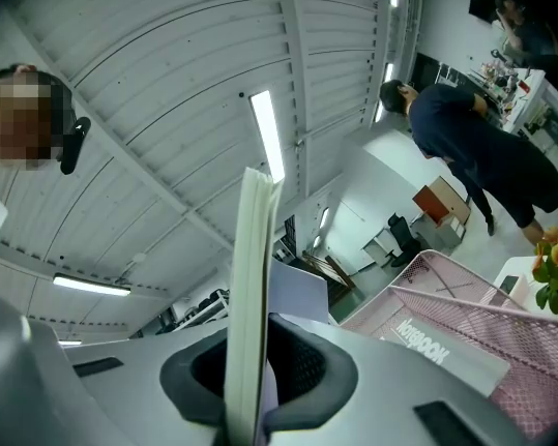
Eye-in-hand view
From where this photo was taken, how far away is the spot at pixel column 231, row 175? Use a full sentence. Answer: The estimated depth of the spot at pixel column 231, row 175 from the camera is 2.13 m.
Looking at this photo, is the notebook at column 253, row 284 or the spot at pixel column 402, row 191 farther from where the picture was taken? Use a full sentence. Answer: Of the notebook at column 253, row 284 and the spot at pixel column 402, row 191, the one farther from the camera is the spot at pixel column 402, row 191.
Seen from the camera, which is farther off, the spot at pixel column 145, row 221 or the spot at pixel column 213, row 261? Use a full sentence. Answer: Of the spot at pixel column 145, row 221 and the spot at pixel column 213, row 261, the one sitting further away is the spot at pixel column 213, row 261.
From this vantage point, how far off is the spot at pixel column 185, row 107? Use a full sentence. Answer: The spot at pixel column 185, row 107 appears at a camera distance of 1.17 m.
